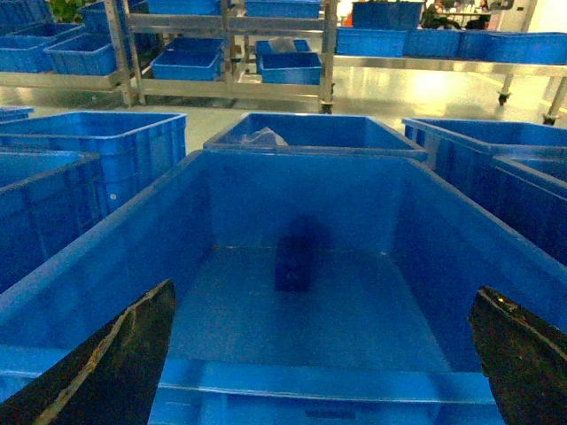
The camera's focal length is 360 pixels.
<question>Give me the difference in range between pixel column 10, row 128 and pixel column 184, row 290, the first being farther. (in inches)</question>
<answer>around 12.1 in</answer>
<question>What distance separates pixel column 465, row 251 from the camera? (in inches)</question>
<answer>around 12.9 in</answer>
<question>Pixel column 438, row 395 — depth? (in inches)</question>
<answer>around 5.4 in</answer>
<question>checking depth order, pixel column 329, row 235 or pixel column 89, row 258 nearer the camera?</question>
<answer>pixel column 89, row 258</answer>
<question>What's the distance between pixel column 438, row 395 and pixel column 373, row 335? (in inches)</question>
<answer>around 10.4 in</answer>
